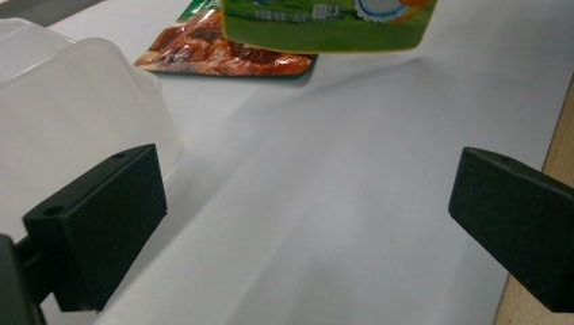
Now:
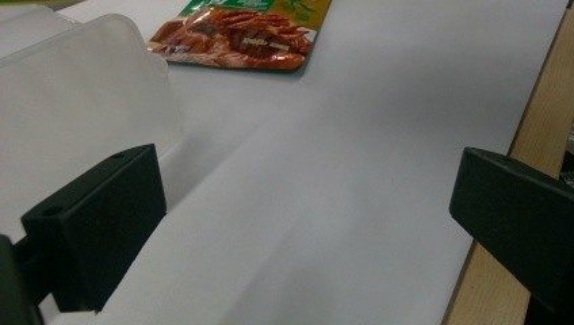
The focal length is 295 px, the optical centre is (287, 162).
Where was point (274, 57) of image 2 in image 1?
[277, 62]
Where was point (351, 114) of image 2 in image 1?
[363, 122]
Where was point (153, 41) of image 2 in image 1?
[152, 50]
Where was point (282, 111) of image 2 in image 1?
[288, 122]
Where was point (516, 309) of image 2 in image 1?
out of view
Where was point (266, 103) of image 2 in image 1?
[270, 113]
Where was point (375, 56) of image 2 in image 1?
[387, 53]
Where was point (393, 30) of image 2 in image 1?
hidden
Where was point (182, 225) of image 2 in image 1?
[183, 257]
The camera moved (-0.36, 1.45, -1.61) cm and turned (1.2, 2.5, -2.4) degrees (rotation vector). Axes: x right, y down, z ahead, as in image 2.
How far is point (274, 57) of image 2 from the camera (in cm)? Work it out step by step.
In image 1: (277, 62)
Lens distortion: small
Corrected for the turn = (277, 62) rotated by (-1.2, -2.5, 2.4) degrees = (268, 68)
Shift in y = 68 - 57 = 11 px
Pixels from centre = 68 - 162 = -94 px
Depth = (focal length * move down - pixels from centre * move ahead) / shift = (295 * 1.45 - (-94) * (-1.61)) / 11 = (427.75 - 151.34) / 11 = 276.41 / 11 = 25.1 cm
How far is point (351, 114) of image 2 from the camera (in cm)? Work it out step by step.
In image 1: (363, 122)
Lens distortion: small
Corrected for the turn = (363, 122) rotated by (-1.2, -2.5, 2.4) degrees = (351, 132)
Shift in y = 132 - 114 = 18 px
Pixels from centre = 132 - 162 = -30 px
Depth = (focal length * move down - pixels from centre * move ahead) / shift = (295 * 1.45 - (-30) * (-1.61)) / 18 = (427.75 - 48.3) / 18 = 379.45 / 18 = 21.1 cm
